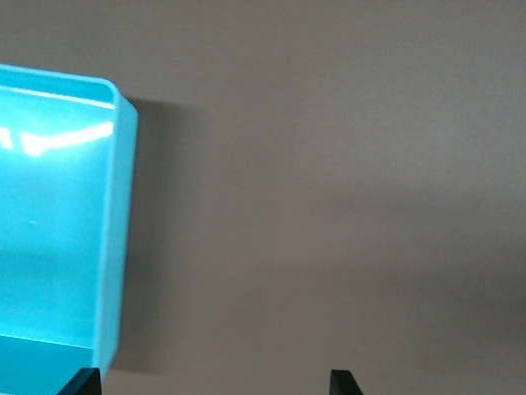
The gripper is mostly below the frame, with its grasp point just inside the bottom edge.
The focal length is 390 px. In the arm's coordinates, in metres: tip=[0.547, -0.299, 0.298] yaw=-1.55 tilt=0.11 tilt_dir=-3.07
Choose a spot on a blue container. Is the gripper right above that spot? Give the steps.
Blue container: at (26, 150)
Spot straight below the gripper: (229, 248)
Gap right in the image ≈ -0.227 m
Gap up in the image ≈ 0.118 m
Image right, in the arm's axes = (cos(yaw), sin(yaw)) = (cos(-1.55), sin(-1.55)) = (0.021, -1.000)
Image up, in the arm's axes = (-sin(yaw), cos(yaw)) = (1.000, 0.021)
Move = gap right × image right + gap up × image up = -0.227 × (0.021, -1.000) + 0.118 × (1.000, 0.021) = (0.113, 0.229) m
New position = tip + move = (0.547, -0.299) + (0.113, 0.229) = (0.660, -0.070) m
Length of the move = √(0.113² + 0.229²) = 0.255 m
Lined up (within 0.02 m)? 0.255 ≥ 0.02, so no
